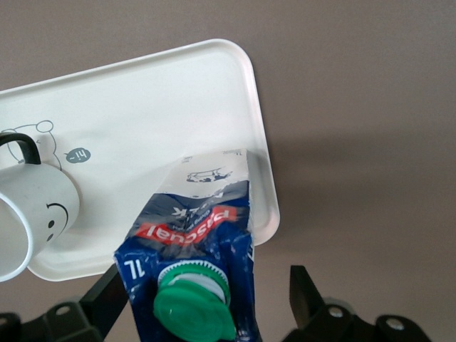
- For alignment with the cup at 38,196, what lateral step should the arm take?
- 0.164 m to the left.
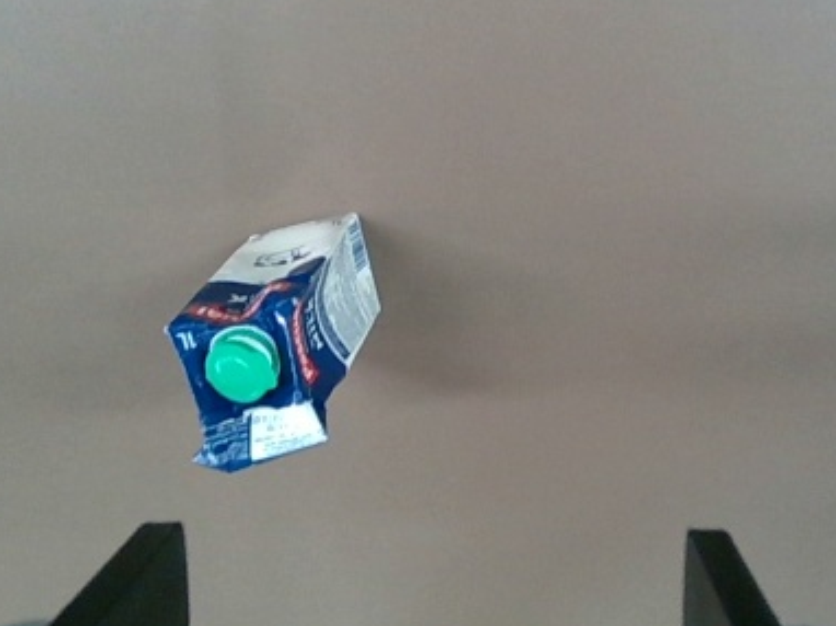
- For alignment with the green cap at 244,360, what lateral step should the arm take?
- 0.103 m to the left.
